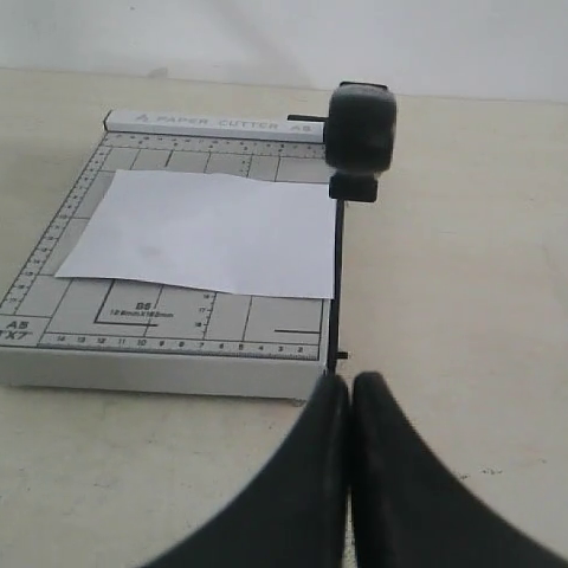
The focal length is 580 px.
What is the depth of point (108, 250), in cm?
34.5
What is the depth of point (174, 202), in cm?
38.0
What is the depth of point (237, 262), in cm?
34.3
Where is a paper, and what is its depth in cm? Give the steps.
Pixel: (206, 231)
Opposite edges: (89, 220), (333, 244)
Apparent size = sqrt((333 - 89)**2 + (244 - 220)**2) = 245 px
True size ~ 15.2 cm
Depth = focal length * true size / apparent size = 580 * 15.2 / 245 = 36.0 cm
